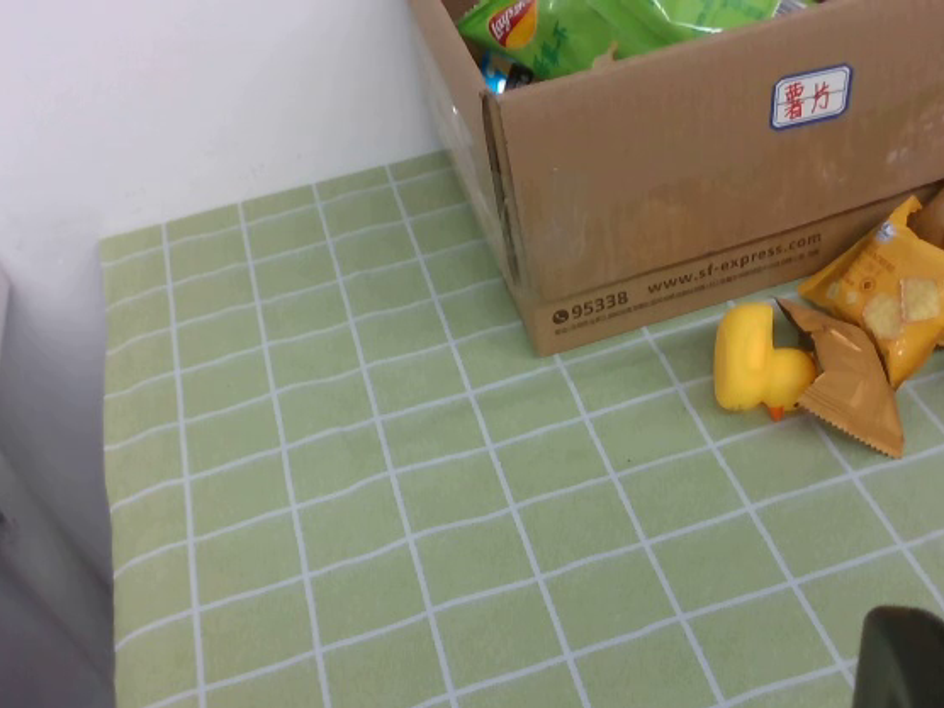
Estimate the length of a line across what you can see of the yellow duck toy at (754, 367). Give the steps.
True size ≈ 5.3 cm
Endpoints: (720, 325), (790, 410)
Size in pixels = sqrt((790 - 720)^2 + (410 - 325)^2) = 110 px
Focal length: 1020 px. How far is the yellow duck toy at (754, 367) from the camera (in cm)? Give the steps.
Distance = focal length * true size / size in pixels = 1020 * 5.3 / 110 = 49.1 cm
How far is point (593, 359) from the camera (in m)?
0.53
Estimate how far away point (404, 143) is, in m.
0.67
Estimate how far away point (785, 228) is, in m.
0.52
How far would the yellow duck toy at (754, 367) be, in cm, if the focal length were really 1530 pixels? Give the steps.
Distance = focal length * true size / size in pixels = 1530 * 5.3 / 110 = 73.7 cm
